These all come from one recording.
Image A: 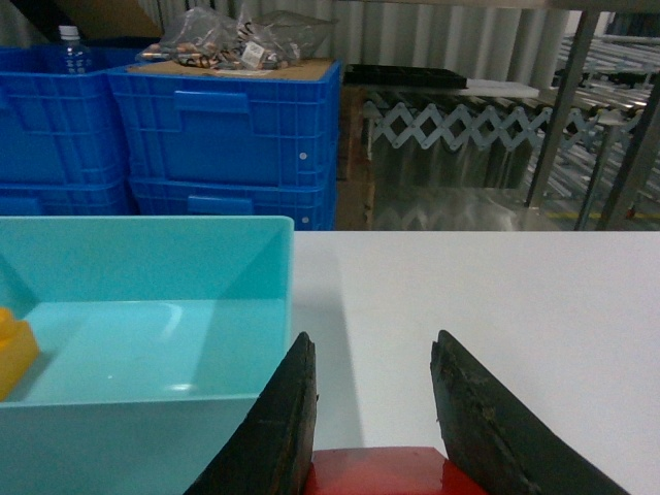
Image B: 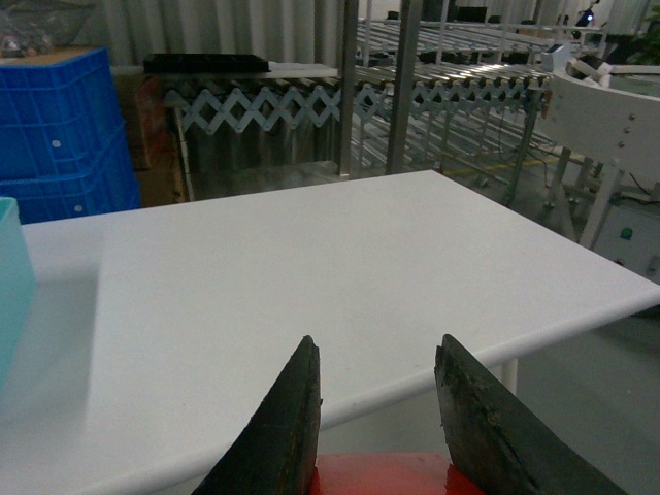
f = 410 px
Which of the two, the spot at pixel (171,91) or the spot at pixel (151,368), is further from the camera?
The spot at pixel (171,91)
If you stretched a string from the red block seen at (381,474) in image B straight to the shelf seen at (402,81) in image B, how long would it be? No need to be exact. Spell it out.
One hundred nineteen centimetres
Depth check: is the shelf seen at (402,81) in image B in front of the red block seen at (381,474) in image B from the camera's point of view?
No
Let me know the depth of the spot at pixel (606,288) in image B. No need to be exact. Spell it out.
Fifty-three centimetres
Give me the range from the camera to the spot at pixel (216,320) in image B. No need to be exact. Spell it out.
Forty-four centimetres
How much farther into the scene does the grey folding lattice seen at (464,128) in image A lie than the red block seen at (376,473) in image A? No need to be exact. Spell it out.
One hundred forty-five centimetres
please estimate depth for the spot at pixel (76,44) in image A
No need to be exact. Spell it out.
Eighty-five centimetres
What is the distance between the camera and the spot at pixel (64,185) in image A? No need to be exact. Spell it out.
Sixty-two centimetres
